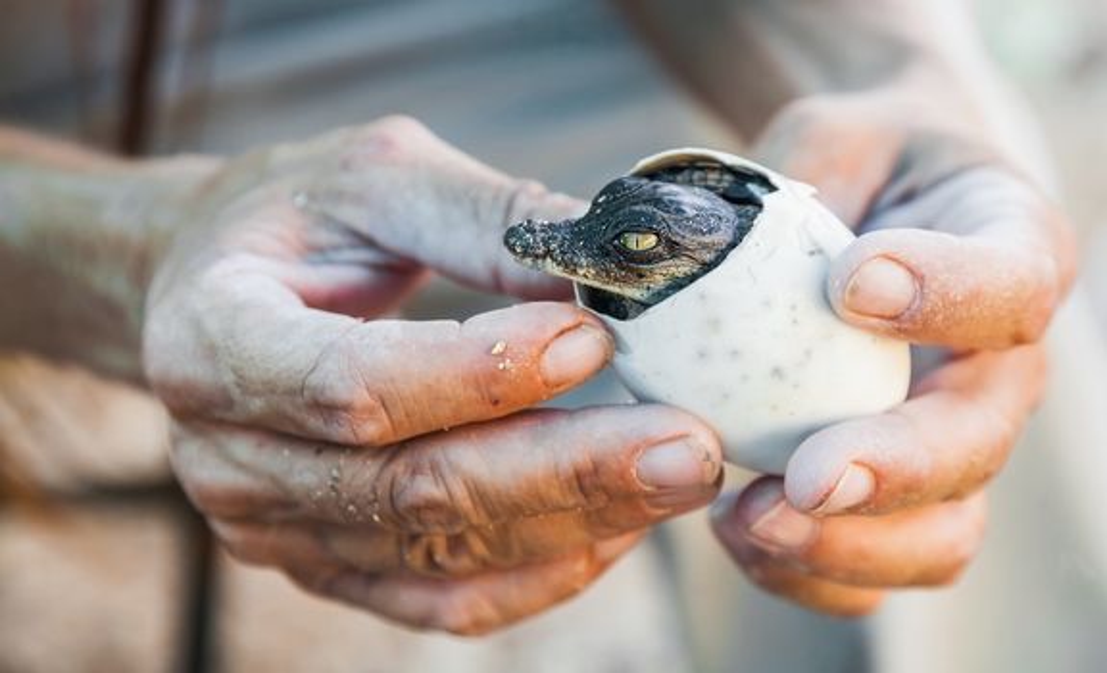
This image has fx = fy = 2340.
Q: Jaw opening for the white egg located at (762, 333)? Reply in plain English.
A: Looks like 4.9 cm.
